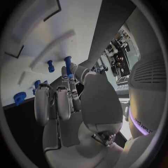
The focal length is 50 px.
**Question:** The point at x=48, y=42 or the point at x=85, y=40, which one's closer? Use a full sentence.
**Answer:** Of the point at x=85, y=40 and the point at x=48, y=42, nearest the camera position is the point at x=48, y=42.

**Question:** The point at x=93, y=40 or the point at x=96, y=33, which one's closer? Use a full sentence.
**Answer:** Of the point at x=96, y=33 and the point at x=93, y=40, nearest the camera position is the point at x=96, y=33.

**Question:** The blue peg @ x=68, y=63 or the point at x=99, y=50, which one's closer? Use a full sentence.
**Answer:** Of the point at x=99, y=50 and the blue peg @ x=68, y=63, nearest the camera position is the blue peg @ x=68, y=63.

**Question:** From the camera, how far is the point at x=47, y=67 (inches)? A rough figure will do. Use a full sentence.
**Answer:** The distance between the camera and the point at x=47, y=67 comes out to 4 inches.

**Question:** Say the depth of the point at x=92, y=35. (in inches) A rough figure will do. Tell me briefly.
**Answer:** The point at x=92, y=35 sits 4 inches from the camera.

**Question:** I want to know how far the blue peg @ x=68, y=63 is from the point at x=85, y=40. (in inches) A rough figure will do. Use a full sentence.
**Answer:** The estimated distance from the point at x=85, y=40 to the blue peg @ x=68, y=63 is 3 inches.

**Question:** Measure the straight-line distance from the point at x=92, y=35 to the point at x=47, y=67. (in inches) A rough figure will do. Use a full sentence.
**Answer:** A string stretched from the point at x=92, y=35 to the point at x=47, y=67 would measure 5 inches.

